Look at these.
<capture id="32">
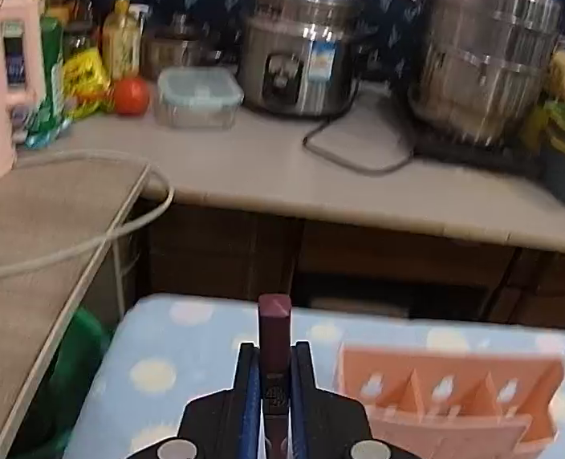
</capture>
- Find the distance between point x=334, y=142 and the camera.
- About 91.2 cm.
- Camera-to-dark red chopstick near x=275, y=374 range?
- About 11.8 cm.
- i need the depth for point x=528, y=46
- About 77.8 cm.
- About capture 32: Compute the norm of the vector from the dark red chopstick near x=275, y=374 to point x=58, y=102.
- About 79.4 cm.
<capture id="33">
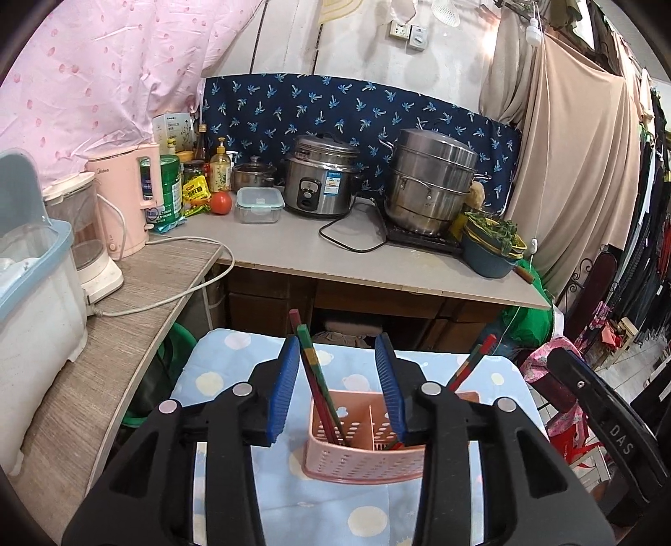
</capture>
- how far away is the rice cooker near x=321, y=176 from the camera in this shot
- About 77.2 cm.
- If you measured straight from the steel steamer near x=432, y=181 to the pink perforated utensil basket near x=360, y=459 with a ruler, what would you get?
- About 72.3 cm.
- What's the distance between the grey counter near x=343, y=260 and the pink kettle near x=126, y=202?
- About 56.0 cm.
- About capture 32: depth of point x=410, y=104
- About 97.4 cm.
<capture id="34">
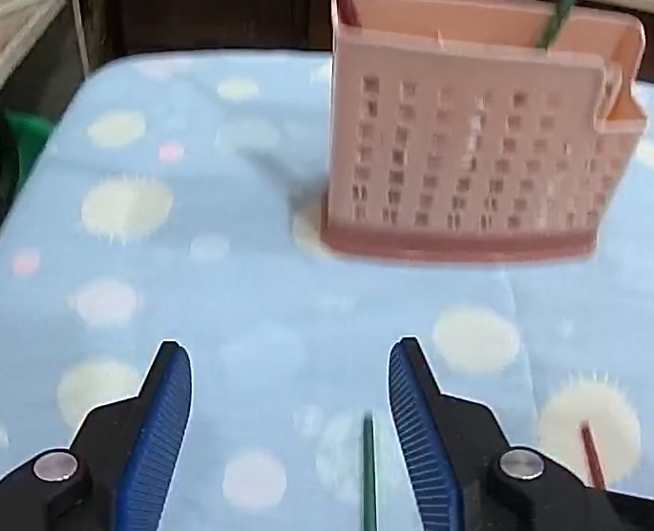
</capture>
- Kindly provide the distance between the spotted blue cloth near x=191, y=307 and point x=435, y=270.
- About 14.7 cm.
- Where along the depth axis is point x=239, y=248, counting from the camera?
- About 36.0 cm.
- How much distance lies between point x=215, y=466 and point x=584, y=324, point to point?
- About 22.6 cm.
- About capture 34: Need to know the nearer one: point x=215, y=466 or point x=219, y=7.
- Point x=215, y=466.
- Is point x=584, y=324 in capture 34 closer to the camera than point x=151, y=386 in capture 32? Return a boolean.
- True
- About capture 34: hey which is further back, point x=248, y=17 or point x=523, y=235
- Point x=248, y=17.
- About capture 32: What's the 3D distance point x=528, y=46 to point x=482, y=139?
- About 20.6 cm.
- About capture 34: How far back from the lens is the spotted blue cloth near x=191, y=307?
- About 32.7 cm.
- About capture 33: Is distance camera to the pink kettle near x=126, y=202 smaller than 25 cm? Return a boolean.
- False
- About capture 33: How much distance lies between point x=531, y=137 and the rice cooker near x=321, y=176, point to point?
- About 94.5 cm.
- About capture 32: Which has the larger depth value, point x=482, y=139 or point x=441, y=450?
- Point x=482, y=139.
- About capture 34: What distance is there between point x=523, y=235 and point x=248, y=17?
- About 61.1 cm.
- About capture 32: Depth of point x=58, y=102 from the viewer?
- About 76.6 cm.
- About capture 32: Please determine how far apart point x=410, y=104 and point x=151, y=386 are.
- About 76.7 cm.
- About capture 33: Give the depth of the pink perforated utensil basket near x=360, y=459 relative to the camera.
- About 19.6 cm.
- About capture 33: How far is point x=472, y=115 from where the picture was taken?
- About 86.8 cm.
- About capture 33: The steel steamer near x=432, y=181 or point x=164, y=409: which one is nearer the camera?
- Point x=164, y=409.
